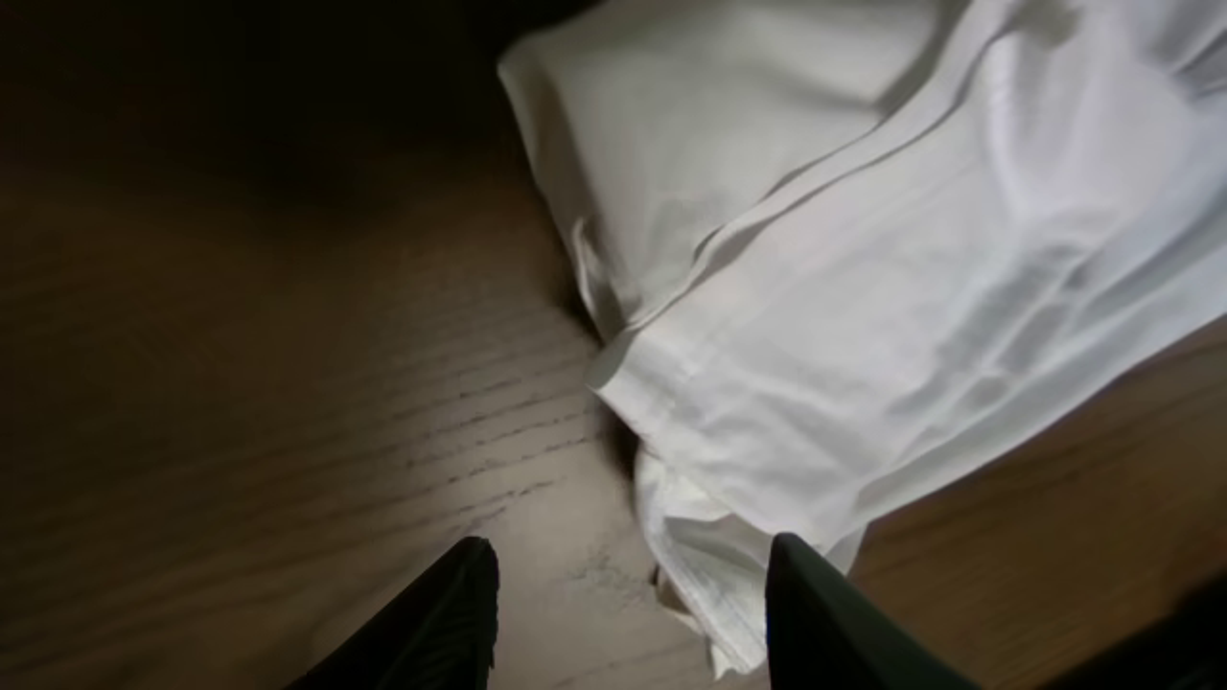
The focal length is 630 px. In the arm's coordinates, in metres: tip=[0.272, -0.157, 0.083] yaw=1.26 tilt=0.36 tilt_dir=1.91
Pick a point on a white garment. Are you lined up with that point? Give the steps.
White garment: at (888, 192)
Going straight down, the gripper lands at: (523, 389)
Gap right in the picture ≈ 0.086 m
Gap up in the picture ≈ 0.057 m
Picture right, in the arm's axes = (cos(yaw), sin(yaw)) = (cos(1.26), sin(1.26)) = (0.306, 0.952)
Picture up, in the arm's axes = (-sin(yaw), cos(yaw)) = (-0.952, 0.306)
Move = gap right * picture right + gap up * picture up = 0.086 * (0.306, 0.952) + 0.057 * (-0.952, 0.306) = (-0.028, 0.099) m
Goal = tip + move = (0.272, -0.157) + (-0.028, 0.099) = (0.244, -0.058) m
Length of the move = sqrt((-0.028)^2 + 0.099^2) = 0.103 m
Lined up (within 0.02 m)? 0.103 >= 0.02, so no
